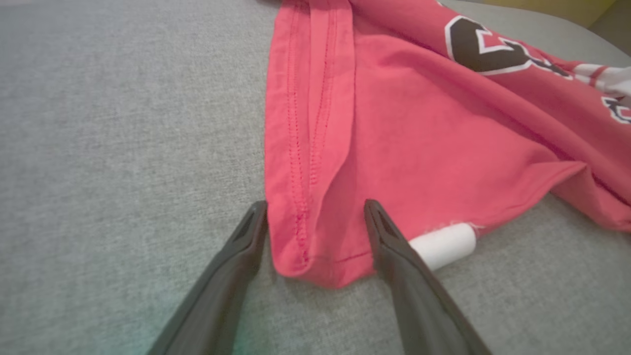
what is distance between pixel (195, 196) and pixel (492, 45)
A. 183 millimetres B. 696 millimetres C. 357 millimetres D. 94 millimetres
Answer:
A
What depth does the camera see pixel (262, 45) at?
A. 283 millimetres B. 145 millimetres
Answer:
B
please estimate depth for pixel (210, 129)
A. 111 millimetres B. 29 millimetres C. 57 millimetres D. 15 millimetres
Answer:
A
What distance is pixel (558, 323) from the camera at?
A. 103 millimetres B. 72 millimetres
Answer:
A
What's the z-distance of pixel (516, 338) from the camera?
A. 61 millimetres B. 38 millimetres C. 96 millimetres
Answer:
C
Relative to the camera, is pixel (492, 45) nearer than pixel (195, 196)?
A. No B. Yes
Answer:
A
what depth is pixel (290, 56) at
A. 404 millimetres B. 284 millimetres C. 200 millimetres D. 141 millimetres
Answer:
D
How far would I have to move to get from pixel (210, 129) to pixel (262, 45) in a straight line?
A. 41 millimetres B. 71 millimetres
Answer:
B
